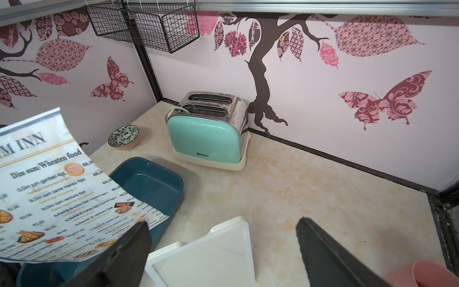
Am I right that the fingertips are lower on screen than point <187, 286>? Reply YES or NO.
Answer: NO
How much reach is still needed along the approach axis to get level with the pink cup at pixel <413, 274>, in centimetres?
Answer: 9.4 cm
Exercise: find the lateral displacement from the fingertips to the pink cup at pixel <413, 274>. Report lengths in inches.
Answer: right by 13.1 in
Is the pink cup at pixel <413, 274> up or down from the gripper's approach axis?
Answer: down
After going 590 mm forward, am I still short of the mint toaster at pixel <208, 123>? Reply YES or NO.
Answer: NO
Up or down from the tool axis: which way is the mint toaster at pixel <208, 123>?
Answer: down
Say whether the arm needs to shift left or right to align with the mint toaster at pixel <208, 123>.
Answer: left
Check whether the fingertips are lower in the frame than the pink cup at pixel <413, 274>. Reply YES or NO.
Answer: NO
